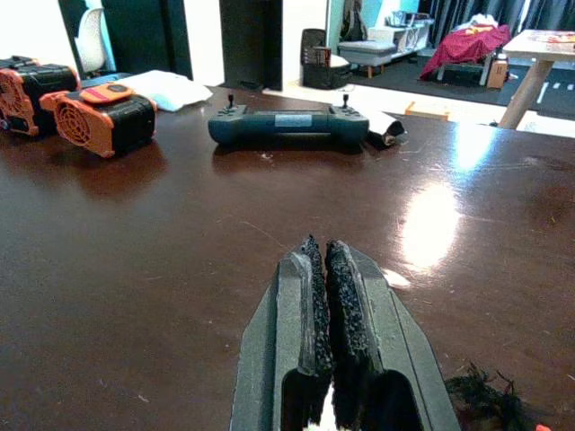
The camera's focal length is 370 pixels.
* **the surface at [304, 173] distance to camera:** 40 centimetres
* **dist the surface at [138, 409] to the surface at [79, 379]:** 4 centimetres
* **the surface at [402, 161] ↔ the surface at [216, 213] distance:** 23 centimetres
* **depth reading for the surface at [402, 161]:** 43 centimetres
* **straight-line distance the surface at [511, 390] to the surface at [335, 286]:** 15 centimetres
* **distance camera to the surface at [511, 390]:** 18 centimetres
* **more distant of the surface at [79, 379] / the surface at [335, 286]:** the surface at [79, 379]
